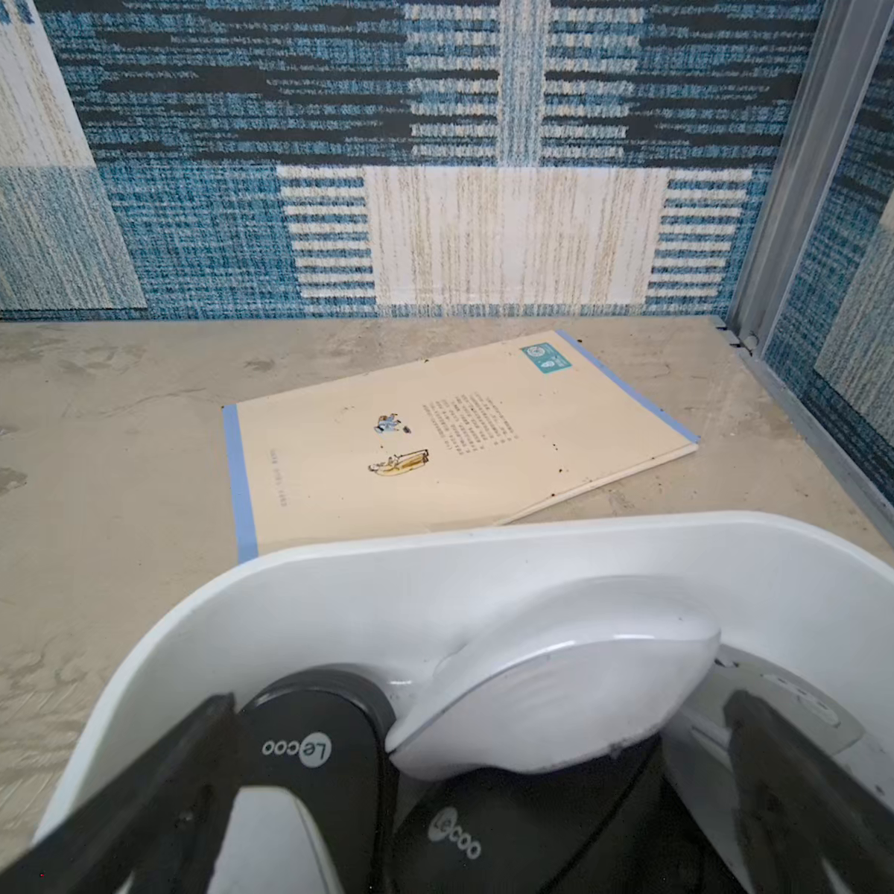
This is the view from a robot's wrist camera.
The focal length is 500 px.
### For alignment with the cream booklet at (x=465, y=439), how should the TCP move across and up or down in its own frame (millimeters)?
14 millimeters left, 52 millimeters down.

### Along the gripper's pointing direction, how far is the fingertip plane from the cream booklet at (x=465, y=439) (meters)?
0.224 meters.

